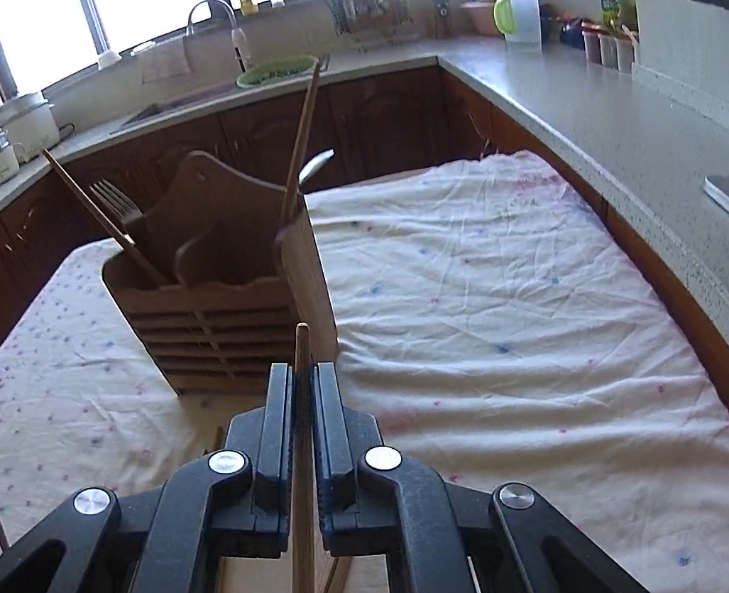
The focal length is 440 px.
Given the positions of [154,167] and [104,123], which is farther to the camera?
[104,123]

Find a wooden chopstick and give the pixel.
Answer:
(304, 521)

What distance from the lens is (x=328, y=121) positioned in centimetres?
127.4

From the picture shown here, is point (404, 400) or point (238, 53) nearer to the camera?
point (404, 400)

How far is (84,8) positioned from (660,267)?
242.2 cm

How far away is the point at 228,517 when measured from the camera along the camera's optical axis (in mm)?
68

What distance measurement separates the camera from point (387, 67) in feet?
3.859

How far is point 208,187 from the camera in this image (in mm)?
295

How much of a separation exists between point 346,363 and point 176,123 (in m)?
1.219

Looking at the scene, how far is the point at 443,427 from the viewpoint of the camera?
294 millimetres

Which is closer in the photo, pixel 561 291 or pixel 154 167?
pixel 561 291

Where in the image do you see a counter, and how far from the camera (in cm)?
(607,115), 55.9 cm

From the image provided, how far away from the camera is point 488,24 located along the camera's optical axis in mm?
1333

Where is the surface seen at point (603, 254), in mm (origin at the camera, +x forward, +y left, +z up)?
(400, -247, 37)

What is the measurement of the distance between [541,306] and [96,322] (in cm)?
48.9

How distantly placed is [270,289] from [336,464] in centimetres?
19.8

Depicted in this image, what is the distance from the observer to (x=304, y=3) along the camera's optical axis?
1.474 m

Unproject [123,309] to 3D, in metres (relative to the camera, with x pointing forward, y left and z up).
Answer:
(0.296, 0.181, -0.013)

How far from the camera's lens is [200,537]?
0.056 meters
